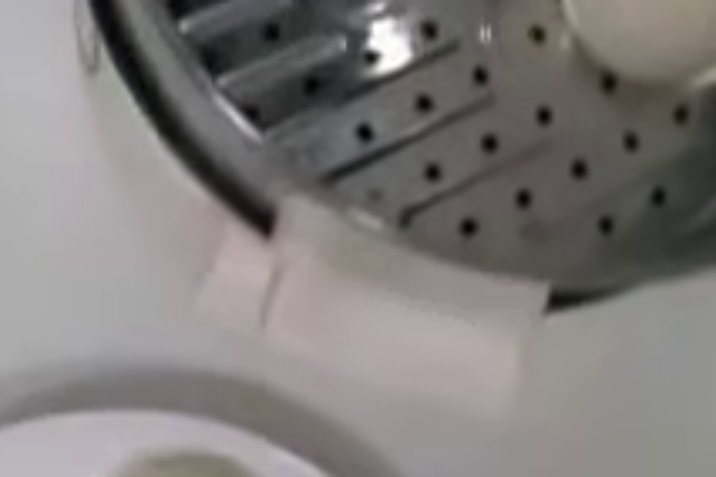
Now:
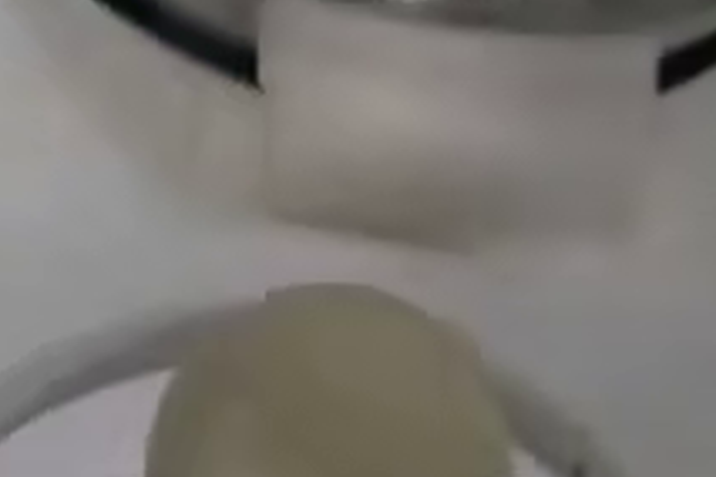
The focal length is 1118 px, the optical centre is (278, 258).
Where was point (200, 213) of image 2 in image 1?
[187, 288]
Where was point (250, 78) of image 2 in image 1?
[262, 233]
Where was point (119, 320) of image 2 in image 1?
[101, 358]
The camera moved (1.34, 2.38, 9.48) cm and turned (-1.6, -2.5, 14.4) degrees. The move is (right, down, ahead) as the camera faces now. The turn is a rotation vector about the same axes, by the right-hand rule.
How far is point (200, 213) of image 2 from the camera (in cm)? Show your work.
In image 1: (187, 288)
Lens distortion: small
Corrected for the turn = (187, 288) rotated by (1.6, 2.5, -14.4) degrees = (242, 273)
Parallax in y = 273 − 213 = 60 px
Pixels from centre = 273 − 258 = 15 px
Depth = (focal length × move down − pixels from centre × move ahead) ÷ parallax = (1118 × 2.38 − 15 × 9.48) ÷ 60 = (2660.84 − 142.2) ÷ 60 = 2518.64 ÷ 60 = 42.0 cm
